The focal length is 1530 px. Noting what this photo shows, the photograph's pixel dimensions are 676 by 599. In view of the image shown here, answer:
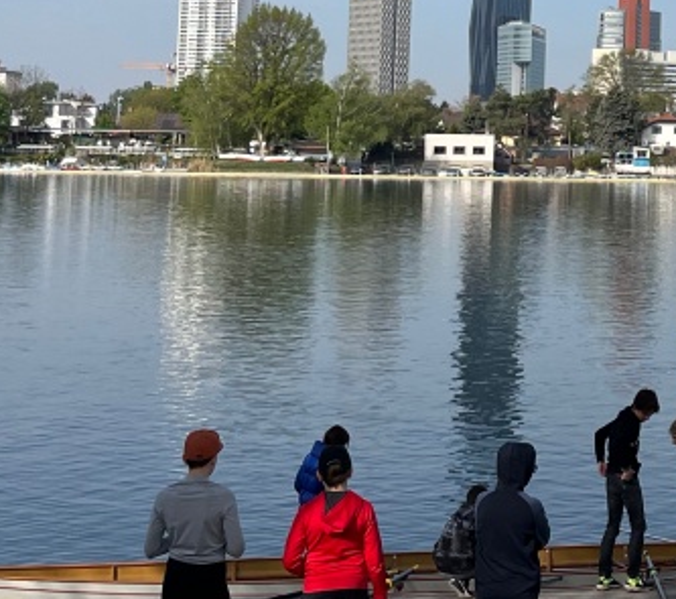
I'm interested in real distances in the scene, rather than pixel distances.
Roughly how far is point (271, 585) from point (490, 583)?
4.92 m

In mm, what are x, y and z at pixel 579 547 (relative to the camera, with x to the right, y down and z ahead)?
(2396, 2454, 15180)

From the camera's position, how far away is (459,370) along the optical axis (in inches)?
1495

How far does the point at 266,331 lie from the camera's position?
144ft

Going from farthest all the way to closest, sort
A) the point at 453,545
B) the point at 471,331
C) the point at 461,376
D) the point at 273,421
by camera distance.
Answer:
the point at 471,331
the point at 461,376
the point at 273,421
the point at 453,545

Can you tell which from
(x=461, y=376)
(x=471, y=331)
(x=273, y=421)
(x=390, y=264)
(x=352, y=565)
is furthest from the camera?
(x=390, y=264)

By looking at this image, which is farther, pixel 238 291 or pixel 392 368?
pixel 238 291

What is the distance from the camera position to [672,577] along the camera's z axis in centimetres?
1468

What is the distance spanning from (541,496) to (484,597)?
1439 centimetres

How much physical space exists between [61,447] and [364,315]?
21.5 meters

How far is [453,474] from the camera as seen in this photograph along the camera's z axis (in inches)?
1019

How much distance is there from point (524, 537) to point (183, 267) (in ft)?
178

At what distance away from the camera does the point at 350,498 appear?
31.3 feet

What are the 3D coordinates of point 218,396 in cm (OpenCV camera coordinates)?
(-258, 210, 3337)

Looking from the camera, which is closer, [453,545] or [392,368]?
[453,545]

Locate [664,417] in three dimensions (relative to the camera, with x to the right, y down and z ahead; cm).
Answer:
(681, 246, 3171)

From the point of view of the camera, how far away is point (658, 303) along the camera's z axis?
52732 mm

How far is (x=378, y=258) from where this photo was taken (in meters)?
68.8

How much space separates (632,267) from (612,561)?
177ft

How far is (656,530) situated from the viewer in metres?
21.3

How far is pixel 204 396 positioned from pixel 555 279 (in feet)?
98.3

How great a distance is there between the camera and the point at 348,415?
31.5 meters

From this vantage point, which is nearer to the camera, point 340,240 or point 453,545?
point 453,545
